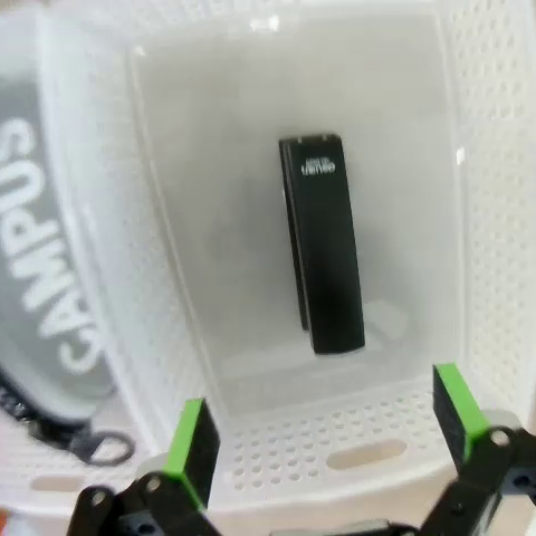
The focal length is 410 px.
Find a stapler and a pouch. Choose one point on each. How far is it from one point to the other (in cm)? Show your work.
Stapler: at (322, 240), depth ≈ 19.7 cm
Pouch: at (21, 245), depth ≈ 17.7 cm
Gap across the image ≈ 15.9 cm
Depth gap = 19.7 − 17.7 = 2.0 cm
Total distance = √(gap across the image² + depth gap²) = √(15.9² + 2.0²) = 16.0 cm
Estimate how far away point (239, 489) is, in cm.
22.5
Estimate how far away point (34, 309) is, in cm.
18.4
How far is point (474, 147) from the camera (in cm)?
22.0
